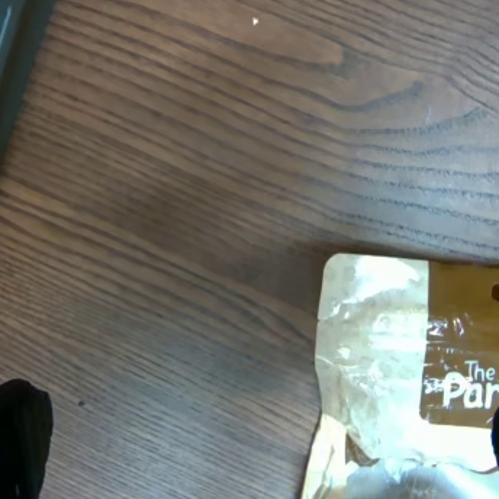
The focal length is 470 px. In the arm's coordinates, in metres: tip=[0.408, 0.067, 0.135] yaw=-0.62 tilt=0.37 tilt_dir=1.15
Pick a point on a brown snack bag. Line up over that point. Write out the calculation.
Brown snack bag: pixel (443, 332)
Where the gripper would land: (284, 283)
Offset right in the image ≈ 0.065 m
Offset up in the image ≈ -0.010 m
Image right, in the arm's axes = (cos(yaw), sin(yaw)) = (cos(-0.62), sin(-0.62)) = (0.814, -0.581)
Image up, in the arm's axes = (-sin(yaw), cos(yaw)) = (0.581, 0.814)
Move = offset right × image right + offset up × image up = 0.065 × (0.814, -0.581) + (-0.010) × (0.581, 0.814) = (0.047, -0.046) m
Goal = tip + move = (0.408, 0.067) + (0.047, -0.046) = (0.455, 0.021) m
Length of the move = √(0.047² + (-0.046)²) = 0.066 m
Lined up to begin with (within 0.02 m)? 0.066 ≥ 0.02, so no
